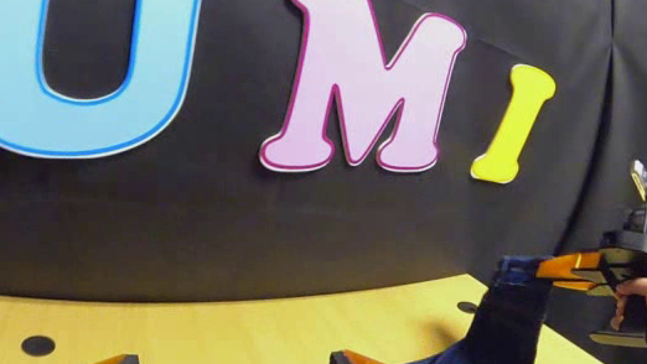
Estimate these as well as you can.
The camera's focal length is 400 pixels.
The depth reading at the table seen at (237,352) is 51.8 cm.
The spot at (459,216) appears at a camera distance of 79.4 cm.
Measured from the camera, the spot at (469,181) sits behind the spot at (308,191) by 15.6 cm.
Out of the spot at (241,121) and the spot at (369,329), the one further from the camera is the spot at (369,329).
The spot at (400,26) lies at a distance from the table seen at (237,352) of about 60.3 cm.
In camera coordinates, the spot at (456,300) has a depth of 79.8 cm.
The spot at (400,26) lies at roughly 56.4 cm from the camera.
